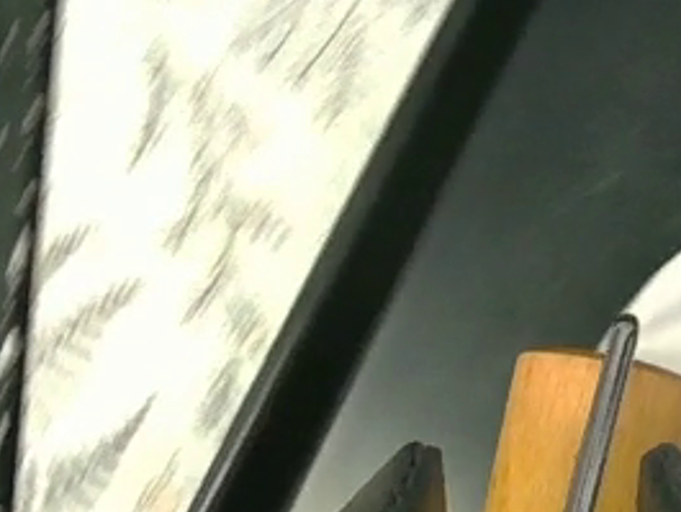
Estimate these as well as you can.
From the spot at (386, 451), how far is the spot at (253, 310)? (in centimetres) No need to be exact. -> Around 5 cm, point to point.
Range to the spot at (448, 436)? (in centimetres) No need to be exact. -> Depth: 28 cm.
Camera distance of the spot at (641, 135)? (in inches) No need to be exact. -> Somewhere near 11 in.
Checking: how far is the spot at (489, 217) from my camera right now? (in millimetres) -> The depth is 288 mm.
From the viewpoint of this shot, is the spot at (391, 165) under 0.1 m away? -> no
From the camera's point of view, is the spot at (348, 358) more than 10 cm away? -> yes
